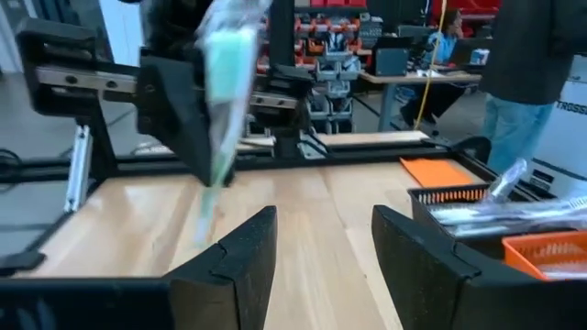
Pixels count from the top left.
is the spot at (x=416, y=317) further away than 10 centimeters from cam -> No
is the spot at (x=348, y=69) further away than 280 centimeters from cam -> No
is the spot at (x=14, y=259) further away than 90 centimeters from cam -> No
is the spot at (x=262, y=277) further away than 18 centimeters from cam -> No
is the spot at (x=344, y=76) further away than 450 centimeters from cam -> No
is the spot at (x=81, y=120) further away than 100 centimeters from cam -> No
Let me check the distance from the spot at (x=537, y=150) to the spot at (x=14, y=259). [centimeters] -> Approx. 270.7 centimeters
